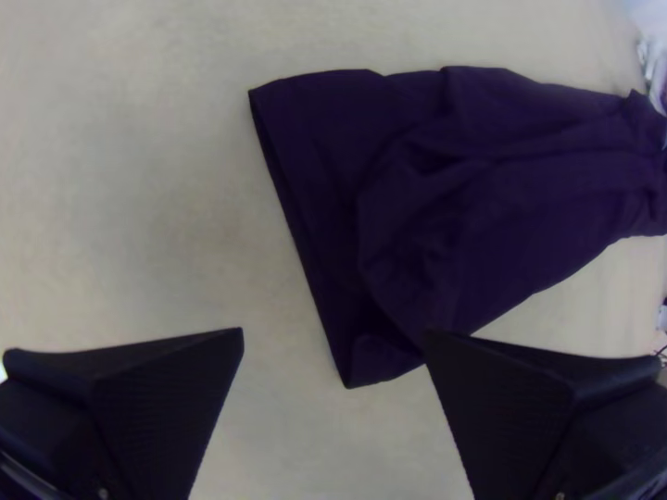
How far back from the lens is point (570, 131)?
Answer:
Approximately 8.0 inches
which of point (113, 193) and point (444, 352) does the camera see from farther away
Answer:
Point (113, 193)
Point (446, 358) vs point (235, 74): is the first one nearer the camera?
Answer:
Yes
For this image, is the camera closer to point (396, 488) or not, when compared with point (323, 271)?
Answer:
No
